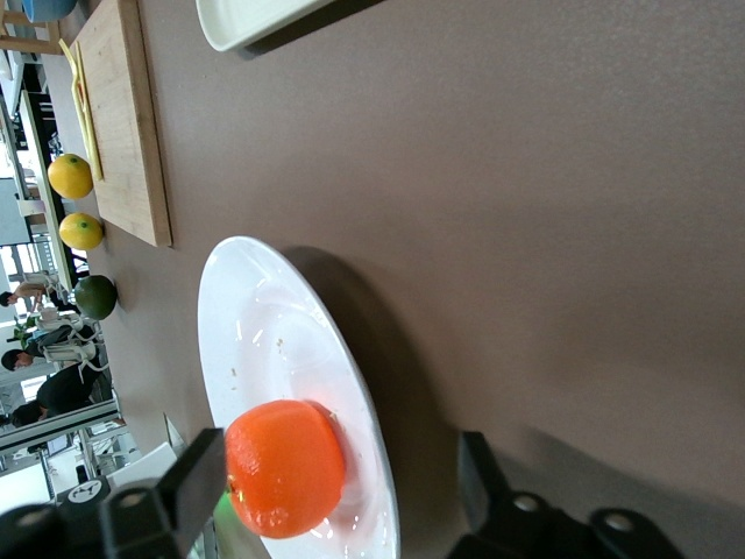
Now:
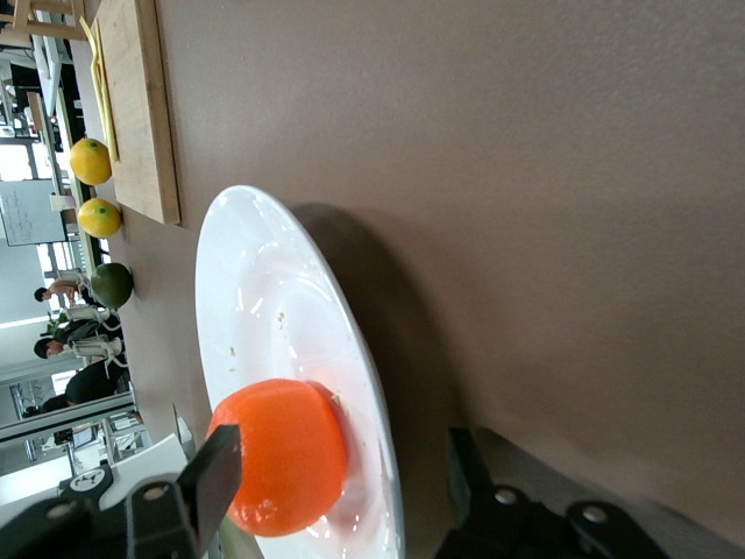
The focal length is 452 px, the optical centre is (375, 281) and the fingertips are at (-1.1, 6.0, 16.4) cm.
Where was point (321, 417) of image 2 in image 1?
[322, 433]
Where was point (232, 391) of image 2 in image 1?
[238, 412]
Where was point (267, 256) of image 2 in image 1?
[265, 293]
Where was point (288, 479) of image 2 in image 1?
[296, 489]
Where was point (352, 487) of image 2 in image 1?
[350, 492]
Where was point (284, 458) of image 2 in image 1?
[292, 471]
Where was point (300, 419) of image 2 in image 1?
[304, 437]
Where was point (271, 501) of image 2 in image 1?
[283, 508]
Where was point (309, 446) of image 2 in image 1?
[312, 460]
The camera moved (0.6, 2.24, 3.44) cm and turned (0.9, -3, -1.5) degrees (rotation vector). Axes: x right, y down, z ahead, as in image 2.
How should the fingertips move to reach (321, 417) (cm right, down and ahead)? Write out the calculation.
Same point in image 1: (322, 433)
Lens distortion: small
Corrected for the turn = (322, 433) rotated by (-0.9, 3, 1.5) degrees = (342, 439)
Disparity in y = 439 - 417 = 22 px
Pixels from centre = 439 - 281 = 158 px
Depth = (focal length × move down - pixels from centre × move ahead) / disparity = (452 × 2.24 - 158 × 3.44) / 22 = (1012.48 - 543.52) / 22 = 468.96 / 22 = 21.3 cm
Right of the camera = (x - centre x) × depth / focal length = (321 - 375) × 21.3 / 452 = -2.5 cm
Down from the camera = (y - centre y) × depth / focal length = (417 - 281) × 21.3 / 452 = 6.4 cm
From the fingertips = (right, down, depth) - fingertips = (-2.5, 6.4, 21.3) - (-1.1, 6.0, 16.4) = (-1.4, 0.4, 4.9) cm
Would closing now pinch that exact spot? no
